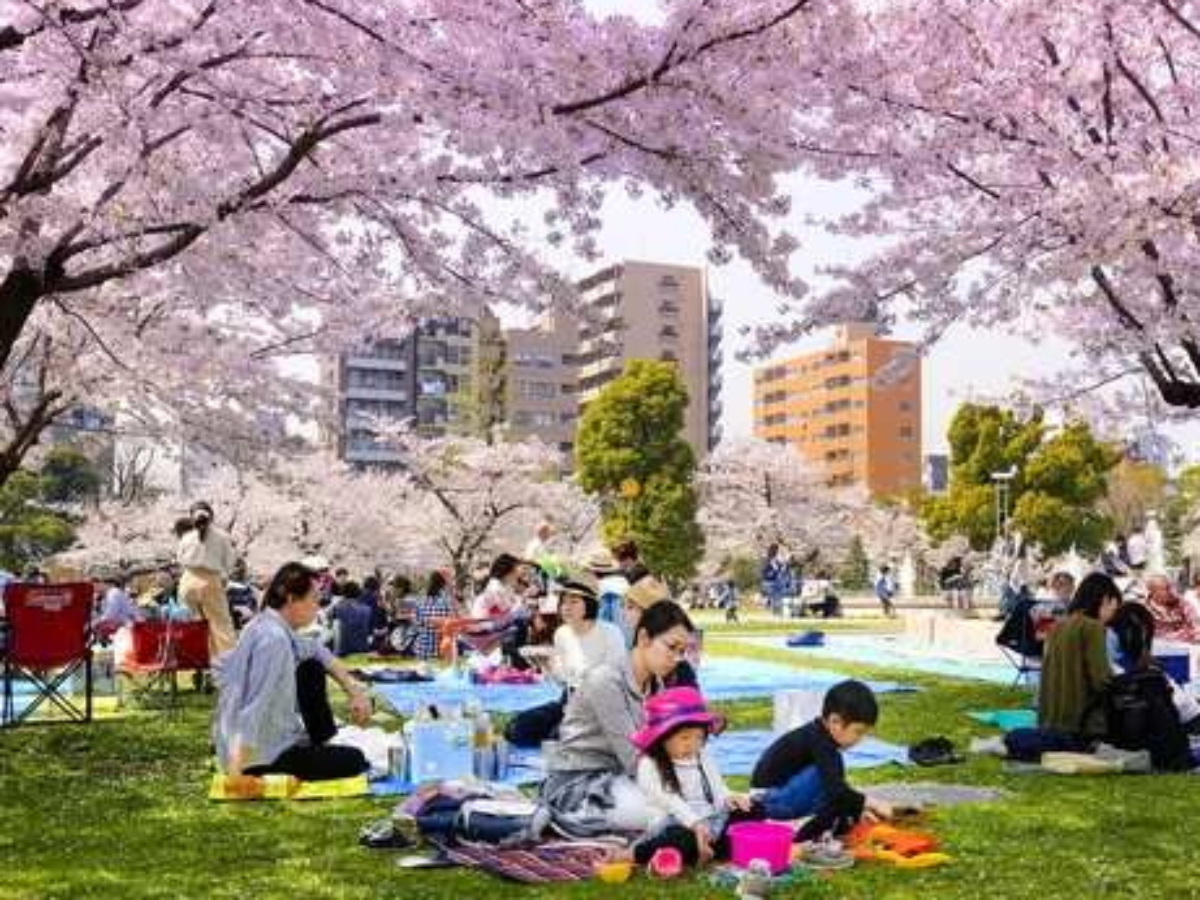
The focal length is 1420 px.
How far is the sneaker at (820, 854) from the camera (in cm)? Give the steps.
Opposite edges: (793, 853), (855, 856)
True size parallel to the image plane ≈ 22.3 cm
Size in the image = √((855 − 793)² + (856 − 853)²) = 62 px
Distance from the camera = focal length × true size / size in the image = 1420 × 22.3 / 62 = 510.7 cm
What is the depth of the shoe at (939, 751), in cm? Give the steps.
Opposite edges: (908, 755), (956, 750)
True size parallel to the image plane ≈ 25.9 cm
Size in the image = √((956 − 908)² + (755 − 750)²) = 48 px
Distance from the camera = focal length × true size / size in the image = 1420 × 25.9 / 48 = 766.2 cm
